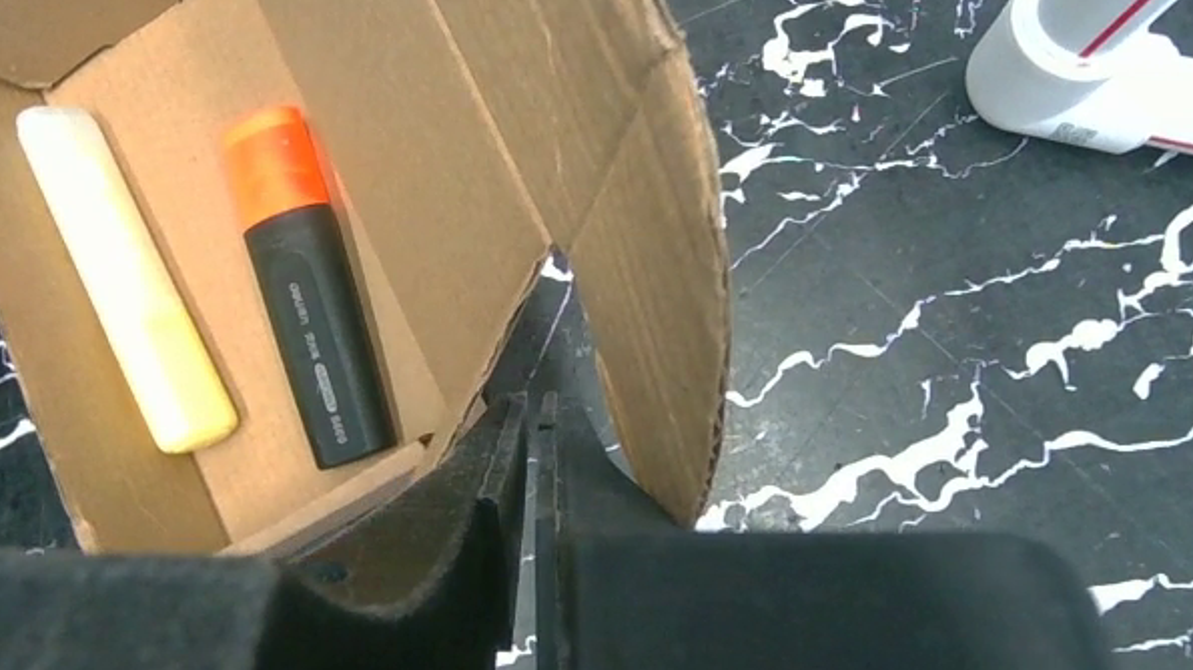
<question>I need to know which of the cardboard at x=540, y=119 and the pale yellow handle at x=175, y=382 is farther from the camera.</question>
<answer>pale yellow handle</answer>
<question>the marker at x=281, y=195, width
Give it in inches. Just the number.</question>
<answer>1.0</answer>
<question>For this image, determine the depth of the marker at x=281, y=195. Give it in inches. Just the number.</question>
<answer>9.8</answer>
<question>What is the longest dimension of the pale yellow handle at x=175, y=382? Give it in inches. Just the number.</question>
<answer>4.5</answer>
